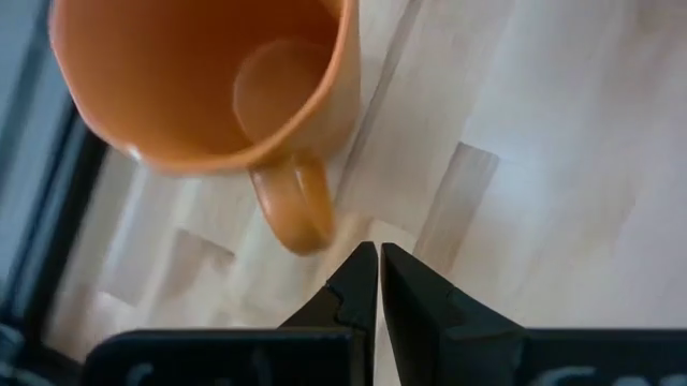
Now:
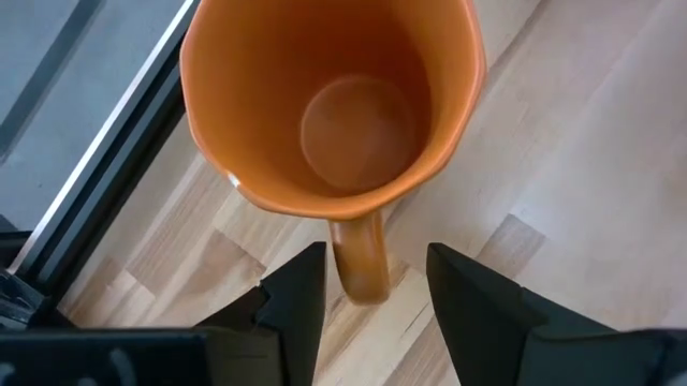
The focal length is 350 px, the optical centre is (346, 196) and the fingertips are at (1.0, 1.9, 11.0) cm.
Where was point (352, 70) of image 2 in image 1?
[262, 39]
